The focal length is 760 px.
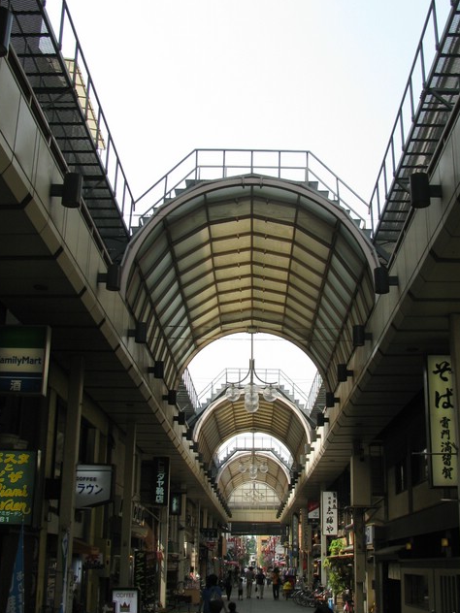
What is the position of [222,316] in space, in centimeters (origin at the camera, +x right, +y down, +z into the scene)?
(-34, 47, 3545)

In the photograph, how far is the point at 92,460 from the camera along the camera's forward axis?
2314 centimetres

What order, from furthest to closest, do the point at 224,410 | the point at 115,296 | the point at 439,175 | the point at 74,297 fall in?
the point at 224,410, the point at 115,296, the point at 74,297, the point at 439,175

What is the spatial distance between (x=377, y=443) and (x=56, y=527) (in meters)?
13.2

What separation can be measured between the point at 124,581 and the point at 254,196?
493 inches

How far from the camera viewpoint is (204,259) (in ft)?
91.1

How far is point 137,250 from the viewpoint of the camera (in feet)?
65.9

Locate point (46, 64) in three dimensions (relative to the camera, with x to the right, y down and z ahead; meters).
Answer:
(-3.38, -4.45, 14.11)

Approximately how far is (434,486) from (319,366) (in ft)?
63.3

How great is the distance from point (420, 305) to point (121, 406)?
12113 mm

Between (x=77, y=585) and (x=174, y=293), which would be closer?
(x=77, y=585)

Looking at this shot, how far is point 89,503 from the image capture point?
19207 millimetres

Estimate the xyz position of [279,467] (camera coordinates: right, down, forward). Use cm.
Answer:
(454, 1459, 6932)

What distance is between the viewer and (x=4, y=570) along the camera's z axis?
14.9m

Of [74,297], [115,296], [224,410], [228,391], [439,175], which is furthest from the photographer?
[224,410]

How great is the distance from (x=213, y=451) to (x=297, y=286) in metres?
34.4

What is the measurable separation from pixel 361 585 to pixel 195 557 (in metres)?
30.1

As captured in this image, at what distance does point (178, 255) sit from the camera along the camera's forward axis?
2559cm

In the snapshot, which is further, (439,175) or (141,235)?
(141,235)

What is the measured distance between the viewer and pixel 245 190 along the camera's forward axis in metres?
22.6

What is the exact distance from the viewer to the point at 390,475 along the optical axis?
27.2 m

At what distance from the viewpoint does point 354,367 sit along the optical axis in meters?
22.6

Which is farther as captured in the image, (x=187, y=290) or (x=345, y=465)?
(x=345, y=465)
